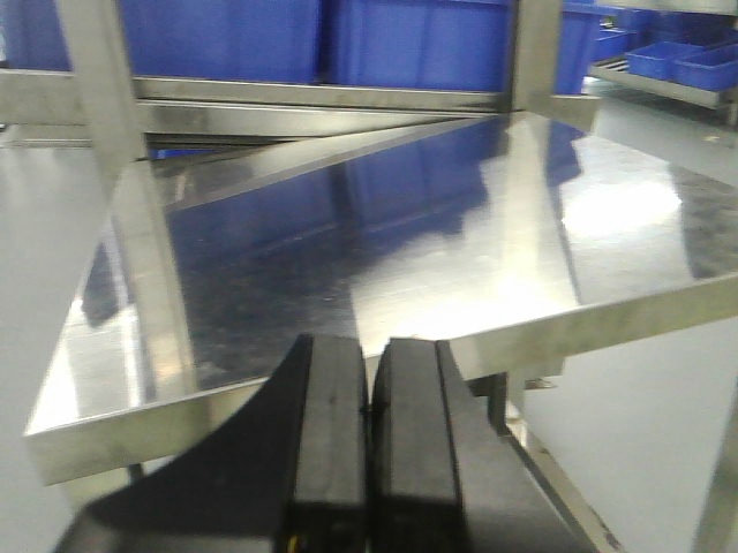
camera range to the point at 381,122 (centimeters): 83.3
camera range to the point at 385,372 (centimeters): 10.1
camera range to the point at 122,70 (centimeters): 69.8
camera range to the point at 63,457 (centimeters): 29.7
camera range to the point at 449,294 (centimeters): 40.1
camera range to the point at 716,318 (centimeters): 42.1
